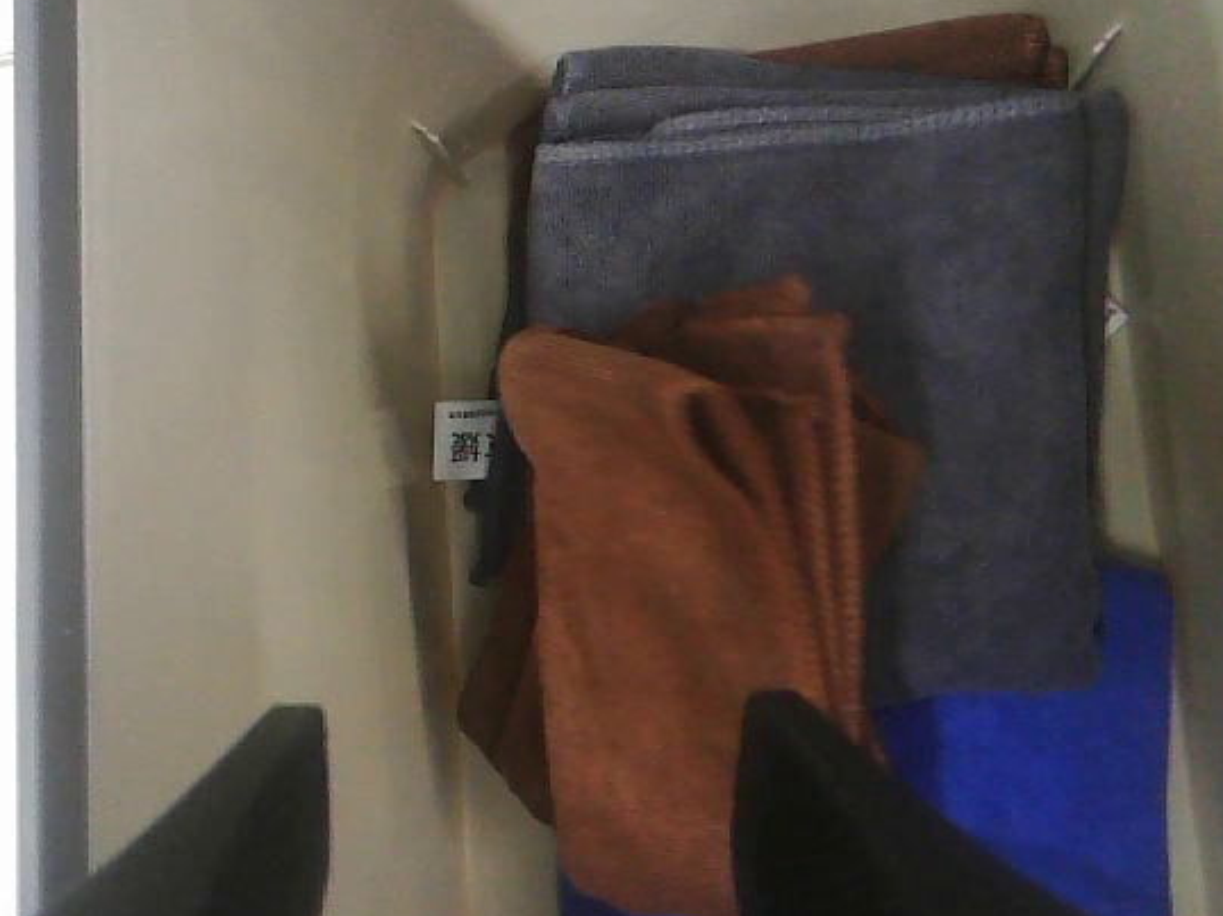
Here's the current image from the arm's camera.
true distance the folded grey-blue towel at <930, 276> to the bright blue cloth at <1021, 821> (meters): 0.150
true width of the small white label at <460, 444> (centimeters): 2.0
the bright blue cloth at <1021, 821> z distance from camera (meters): 0.308
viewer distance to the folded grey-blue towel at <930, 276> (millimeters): 315
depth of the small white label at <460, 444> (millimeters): 364
